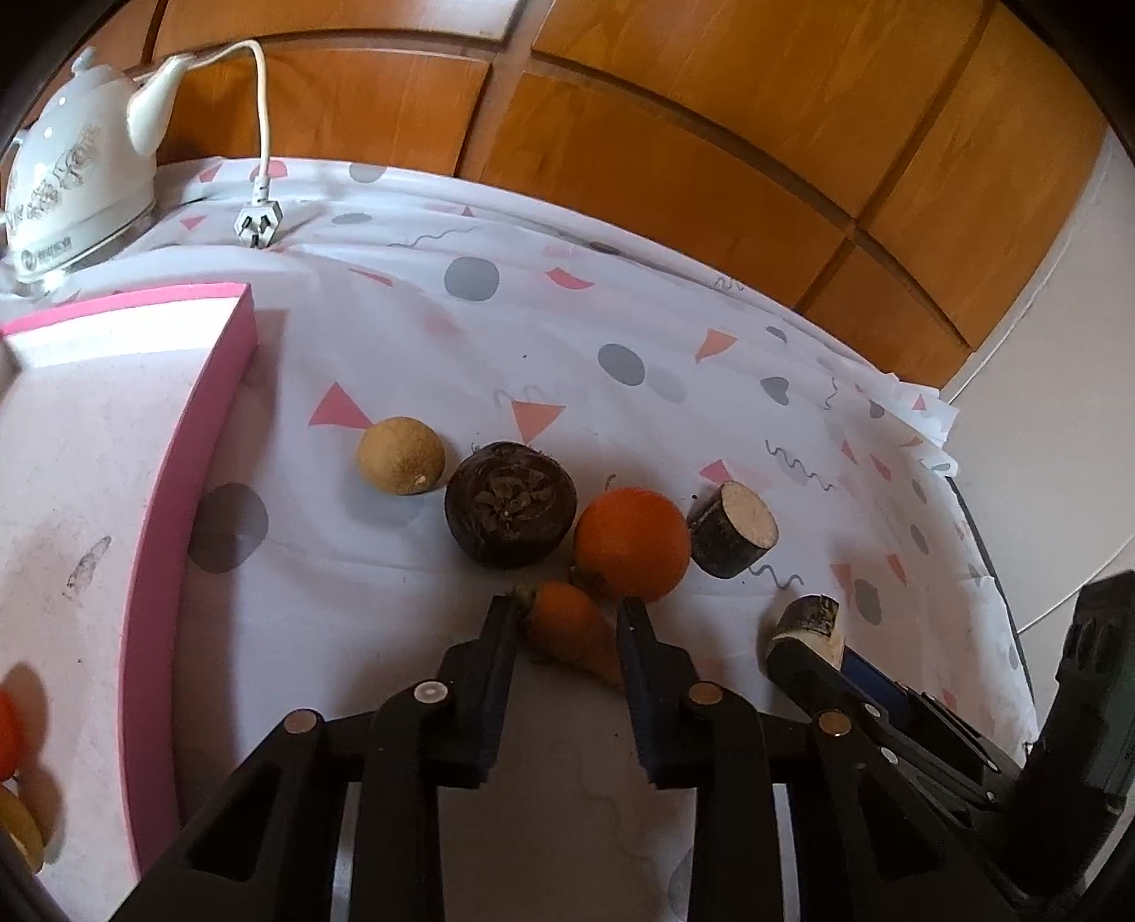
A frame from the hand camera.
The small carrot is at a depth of 0.116 m.
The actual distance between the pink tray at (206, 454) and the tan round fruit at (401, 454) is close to 0.069 m.
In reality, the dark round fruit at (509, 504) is 0.040 m wide.
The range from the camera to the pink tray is 0.105 m.
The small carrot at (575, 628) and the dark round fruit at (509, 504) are 0.041 m apart.
